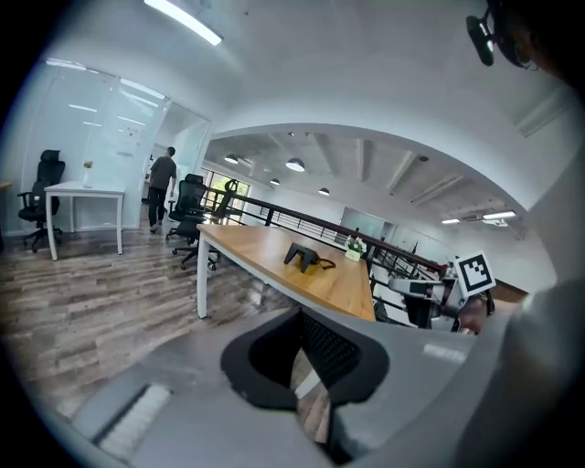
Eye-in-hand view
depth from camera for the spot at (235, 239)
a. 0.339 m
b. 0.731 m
b.
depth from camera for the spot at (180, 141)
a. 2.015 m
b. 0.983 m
a.
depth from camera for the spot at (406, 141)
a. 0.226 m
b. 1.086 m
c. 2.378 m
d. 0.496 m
b.
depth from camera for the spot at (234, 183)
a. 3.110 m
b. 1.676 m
b.
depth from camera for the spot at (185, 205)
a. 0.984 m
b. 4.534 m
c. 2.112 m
c.
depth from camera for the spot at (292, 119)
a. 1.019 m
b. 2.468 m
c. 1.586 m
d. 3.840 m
c.
